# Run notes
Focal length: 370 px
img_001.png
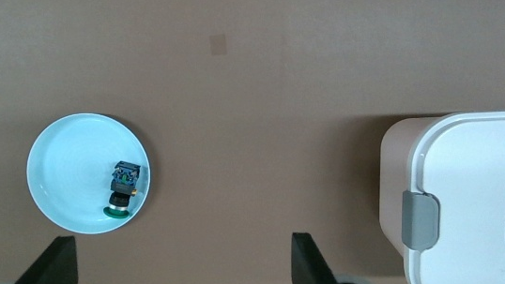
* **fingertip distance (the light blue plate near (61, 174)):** 44.9 cm.
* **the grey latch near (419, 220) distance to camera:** 39.8 cm.
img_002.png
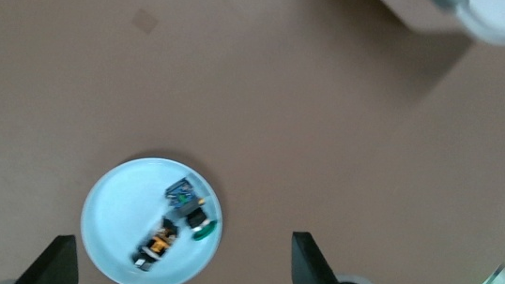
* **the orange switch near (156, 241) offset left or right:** Left 6.0 cm.
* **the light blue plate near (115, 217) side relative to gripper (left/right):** Left.
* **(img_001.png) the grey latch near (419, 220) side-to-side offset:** Right 24.2 cm.
